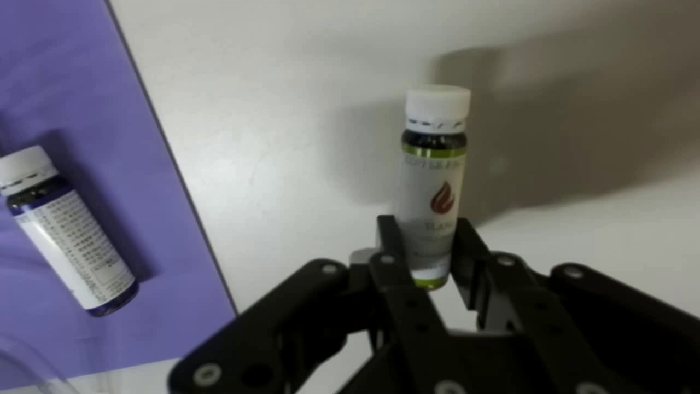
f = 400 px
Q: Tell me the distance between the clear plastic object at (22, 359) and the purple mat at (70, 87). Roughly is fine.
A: 163mm.
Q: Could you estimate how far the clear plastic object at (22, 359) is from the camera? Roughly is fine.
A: 225mm.
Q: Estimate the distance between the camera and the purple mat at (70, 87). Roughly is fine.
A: 166mm.
